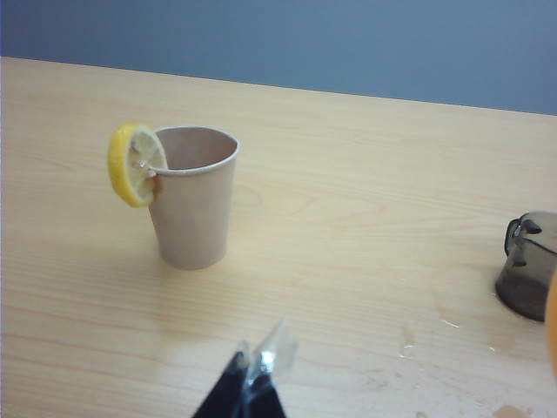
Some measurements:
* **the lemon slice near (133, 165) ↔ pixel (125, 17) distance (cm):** 58.9
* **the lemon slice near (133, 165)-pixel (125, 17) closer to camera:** lemon slice near (133, 165)
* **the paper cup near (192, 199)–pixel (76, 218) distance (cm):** 15.7
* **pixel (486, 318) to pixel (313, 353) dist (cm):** 13.3
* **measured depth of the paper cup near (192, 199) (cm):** 26.9
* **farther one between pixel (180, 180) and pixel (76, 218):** pixel (76, 218)
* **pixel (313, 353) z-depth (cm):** 25.5
